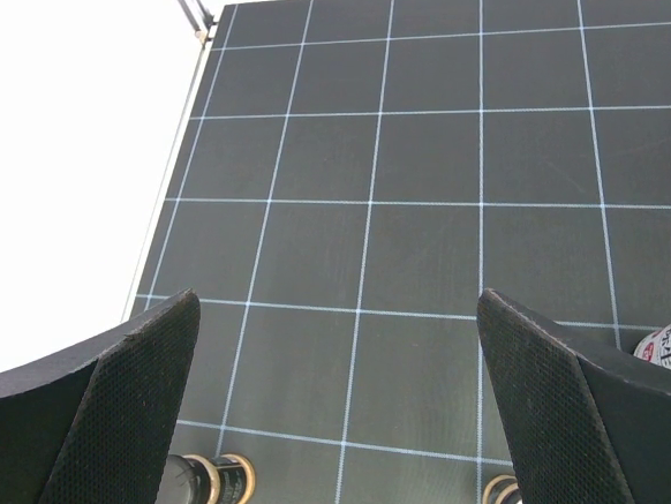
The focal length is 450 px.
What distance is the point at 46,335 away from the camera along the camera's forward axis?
1.326ft

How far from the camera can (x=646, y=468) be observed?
6.7 centimetres

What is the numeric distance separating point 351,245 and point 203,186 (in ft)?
0.588

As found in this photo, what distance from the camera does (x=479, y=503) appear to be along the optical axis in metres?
0.321

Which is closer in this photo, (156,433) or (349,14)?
(156,433)

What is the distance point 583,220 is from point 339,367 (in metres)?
0.247

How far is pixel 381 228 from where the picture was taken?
0.423 metres

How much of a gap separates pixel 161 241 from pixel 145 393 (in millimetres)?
383

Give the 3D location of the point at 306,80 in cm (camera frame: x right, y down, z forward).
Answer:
(-3.4, -19.7, 51.8)

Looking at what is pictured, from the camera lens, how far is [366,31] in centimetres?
53.0

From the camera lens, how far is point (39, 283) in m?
0.398

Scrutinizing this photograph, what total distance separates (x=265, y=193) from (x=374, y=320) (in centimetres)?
17.5

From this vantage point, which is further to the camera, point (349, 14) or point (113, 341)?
point (349, 14)

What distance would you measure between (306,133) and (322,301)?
0.191 meters

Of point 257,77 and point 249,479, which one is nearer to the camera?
point 249,479

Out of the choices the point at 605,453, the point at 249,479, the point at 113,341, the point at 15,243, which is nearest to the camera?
the point at 605,453

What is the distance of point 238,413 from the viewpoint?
1.253 ft

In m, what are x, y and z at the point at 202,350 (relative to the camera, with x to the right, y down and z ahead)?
(-0.120, 0.088, 0.411)

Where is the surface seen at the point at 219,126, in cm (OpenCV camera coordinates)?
(-13.1, -14.3, 51.6)

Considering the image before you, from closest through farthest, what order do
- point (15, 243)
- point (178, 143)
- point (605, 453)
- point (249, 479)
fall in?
1. point (605, 453)
2. point (249, 479)
3. point (15, 243)
4. point (178, 143)

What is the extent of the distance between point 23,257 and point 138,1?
0.317 meters

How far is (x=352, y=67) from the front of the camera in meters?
0.511

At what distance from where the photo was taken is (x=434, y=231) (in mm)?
411
